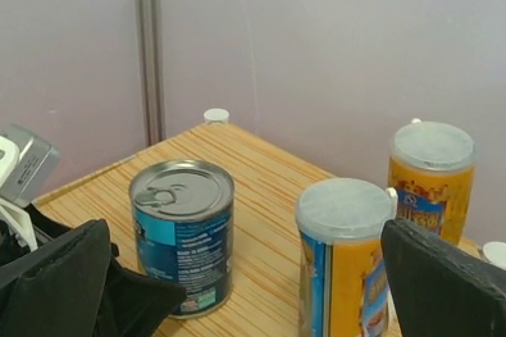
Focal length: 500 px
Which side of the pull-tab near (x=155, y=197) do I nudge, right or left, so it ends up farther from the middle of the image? right
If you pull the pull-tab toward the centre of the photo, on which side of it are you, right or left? right
